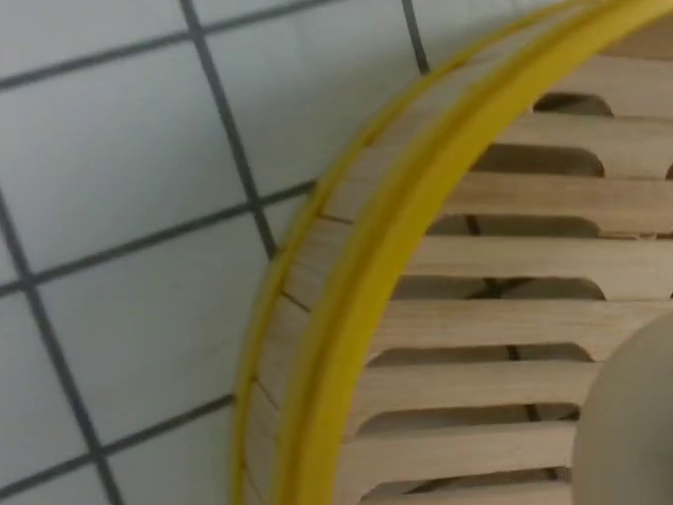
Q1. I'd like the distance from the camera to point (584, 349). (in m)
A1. about 0.19 m

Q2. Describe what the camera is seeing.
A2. A round, slatted wooden object with a yellow rim sits on a white surface marked with a dark grid. Gaps between the wooden slats show the surface underneath. A smooth, pale rounded shape is partly visible at the right edge.

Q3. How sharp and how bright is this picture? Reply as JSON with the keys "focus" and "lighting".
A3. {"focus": "slightly soft", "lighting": "dim"}

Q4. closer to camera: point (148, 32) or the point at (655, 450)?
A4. the point at (655, 450)

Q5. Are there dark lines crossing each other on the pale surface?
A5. Yes, dark lines cross to form a grid on the pale surface.

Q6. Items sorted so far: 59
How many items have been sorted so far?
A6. So far, 59 items have been sorted.

